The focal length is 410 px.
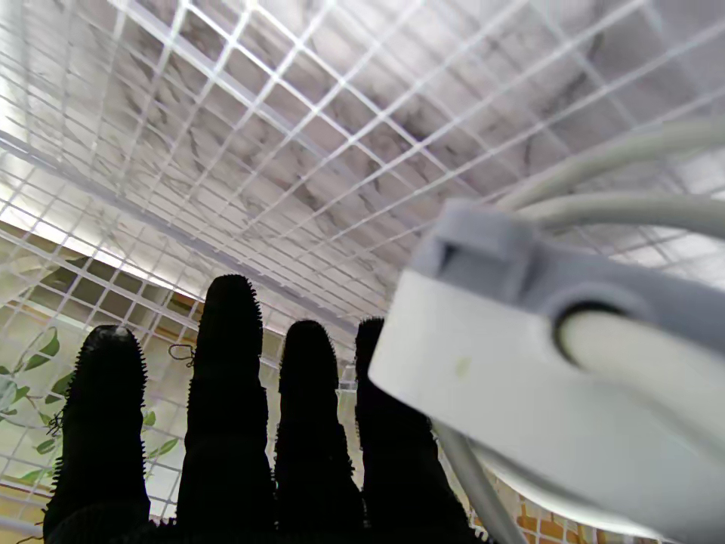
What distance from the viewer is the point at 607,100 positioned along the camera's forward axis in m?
0.12

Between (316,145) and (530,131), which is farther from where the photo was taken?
(316,145)

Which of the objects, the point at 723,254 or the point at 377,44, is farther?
the point at 723,254

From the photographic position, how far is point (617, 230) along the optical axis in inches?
6.46

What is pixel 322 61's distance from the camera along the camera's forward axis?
0.13m

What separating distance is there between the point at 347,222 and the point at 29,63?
15.1cm

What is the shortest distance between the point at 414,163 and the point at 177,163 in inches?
4.54

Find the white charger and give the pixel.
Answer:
(559, 377)

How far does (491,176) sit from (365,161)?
4.6cm

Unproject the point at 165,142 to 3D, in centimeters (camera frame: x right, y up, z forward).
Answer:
(-9.0, 6.0, 18.1)

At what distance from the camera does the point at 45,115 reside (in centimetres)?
18.3

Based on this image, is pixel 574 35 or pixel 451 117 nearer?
pixel 574 35

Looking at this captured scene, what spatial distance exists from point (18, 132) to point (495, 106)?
0.785 ft

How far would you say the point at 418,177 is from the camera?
16.4cm

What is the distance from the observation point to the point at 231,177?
194mm

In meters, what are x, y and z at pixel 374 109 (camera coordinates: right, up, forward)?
(0.004, 0.054, 0.139)

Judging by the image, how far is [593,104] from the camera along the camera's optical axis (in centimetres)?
12.3

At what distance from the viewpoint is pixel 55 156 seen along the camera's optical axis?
0.21 metres
